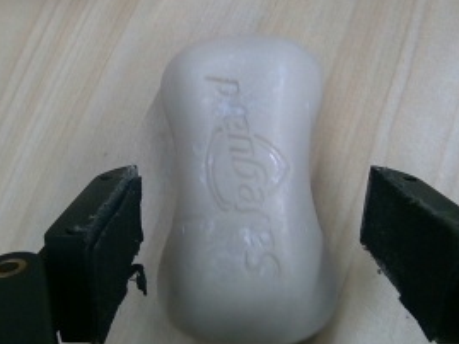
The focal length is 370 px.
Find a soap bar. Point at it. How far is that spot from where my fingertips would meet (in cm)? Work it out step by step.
Where the fingertips would meet: pixel (253, 189), depth ≈ 11.2 cm
Soap bar: pixel (248, 283), depth ≈ 9.5 cm
Forward = object depth - fingertip depth = 9.5 - 11.2 = -1.7 cm
Right of the fingertips ≈ -0.3 cm
Down from the fingertips ≈ 2.3 cm
Straight-line distance = √(forward² + right² + down²) = √((-1.7)² + (-0.3)² + 2.3²) = 2.9 cm
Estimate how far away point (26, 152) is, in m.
0.14
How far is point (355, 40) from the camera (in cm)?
13.8
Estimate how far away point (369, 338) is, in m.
0.12
